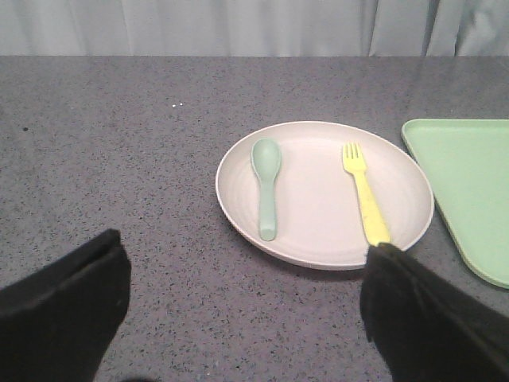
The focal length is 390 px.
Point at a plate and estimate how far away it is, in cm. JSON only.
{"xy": [320, 234], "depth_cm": 39.2}
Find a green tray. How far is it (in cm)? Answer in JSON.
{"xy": [462, 154], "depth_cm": 49.1}
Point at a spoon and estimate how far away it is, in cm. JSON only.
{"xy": [266, 153], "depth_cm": 46.4}
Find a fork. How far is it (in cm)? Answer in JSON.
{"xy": [354, 163], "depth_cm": 46.5}
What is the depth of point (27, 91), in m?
0.622
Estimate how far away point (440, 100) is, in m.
0.602
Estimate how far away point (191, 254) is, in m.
0.374
